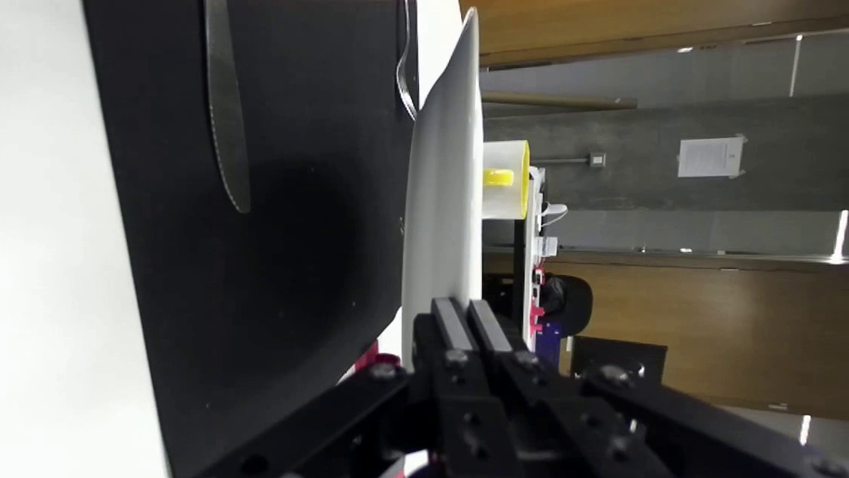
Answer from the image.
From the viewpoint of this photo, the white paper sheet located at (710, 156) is 380.2 centimetres away.
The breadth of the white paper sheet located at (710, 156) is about 27.9 centimetres.
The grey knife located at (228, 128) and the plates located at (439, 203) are 9.6 centimetres apart.
